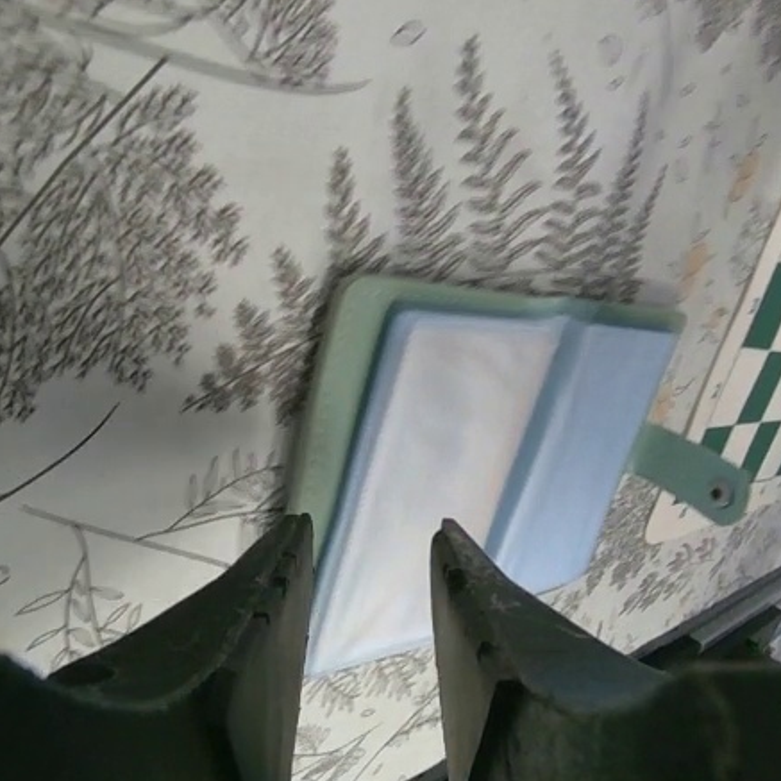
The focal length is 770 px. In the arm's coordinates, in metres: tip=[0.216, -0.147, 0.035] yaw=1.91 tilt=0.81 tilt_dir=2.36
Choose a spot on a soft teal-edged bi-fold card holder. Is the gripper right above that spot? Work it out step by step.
Soft teal-edged bi-fold card holder: pixel (483, 390)
Where the gripper would land: (289, 478)
Error right in the image ≈ 0.054 m
Error up in the image ≈ 0.004 m
Image right, in the arm's axes = (cos(yaw), sin(yaw)) = (cos(1.91), sin(1.91)) = (-0.333, 0.943)
Image up, in the arm's axes = (-sin(yaw), cos(yaw)) = (-0.943, -0.333)
Move = error right * image right + error up * image up = 0.054 * (-0.333, 0.943) + 0.004 * (-0.943, -0.333) = (-0.022, 0.050) m
Goal = tip + move = (0.216, -0.147) + (-0.022, 0.050) = (0.194, -0.097) m
Length of the move = sqrt((-0.022)^2 + 0.050^2) = 0.055 m
Lined up (within 0.02 m)? 0.055 >= 0.02, so no
